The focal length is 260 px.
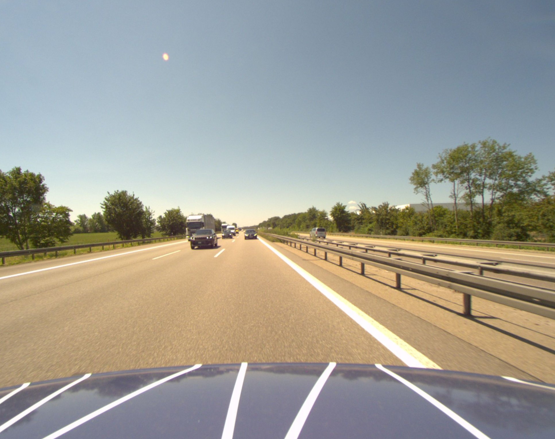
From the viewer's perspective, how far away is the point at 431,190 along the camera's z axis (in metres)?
39.9

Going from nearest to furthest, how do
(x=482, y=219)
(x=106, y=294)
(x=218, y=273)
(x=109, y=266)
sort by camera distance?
(x=106, y=294) → (x=218, y=273) → (x=109, y=266) → (x=482, y=219)

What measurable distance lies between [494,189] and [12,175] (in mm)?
47786

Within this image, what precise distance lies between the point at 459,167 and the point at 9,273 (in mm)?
40418

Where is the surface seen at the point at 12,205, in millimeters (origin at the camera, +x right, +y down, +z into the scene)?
(-20577, -1098, 17767)

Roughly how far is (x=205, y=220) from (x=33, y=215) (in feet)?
71.4

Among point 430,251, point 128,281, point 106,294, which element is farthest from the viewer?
point 430,251

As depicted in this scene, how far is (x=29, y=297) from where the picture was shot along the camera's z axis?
6.22 m

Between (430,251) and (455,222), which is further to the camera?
(455,222)

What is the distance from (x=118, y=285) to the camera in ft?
24.8

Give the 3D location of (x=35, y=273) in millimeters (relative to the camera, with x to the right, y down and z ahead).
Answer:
(-10615, 2343, 10007)

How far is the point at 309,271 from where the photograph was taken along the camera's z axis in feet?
31.7

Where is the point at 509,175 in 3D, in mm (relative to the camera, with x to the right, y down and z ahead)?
(23338, -4339, 30407)

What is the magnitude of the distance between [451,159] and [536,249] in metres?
13.3

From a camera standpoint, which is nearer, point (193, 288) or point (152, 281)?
point (193, 288)

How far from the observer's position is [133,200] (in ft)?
122

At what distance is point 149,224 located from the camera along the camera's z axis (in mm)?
42814

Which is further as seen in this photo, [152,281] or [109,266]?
[109,266]

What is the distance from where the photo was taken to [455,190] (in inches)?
1426

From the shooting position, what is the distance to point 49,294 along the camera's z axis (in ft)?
21.5

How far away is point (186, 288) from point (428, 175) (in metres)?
39.9

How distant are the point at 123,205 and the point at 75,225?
36.9 ft

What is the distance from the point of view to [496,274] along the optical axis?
6.26 m
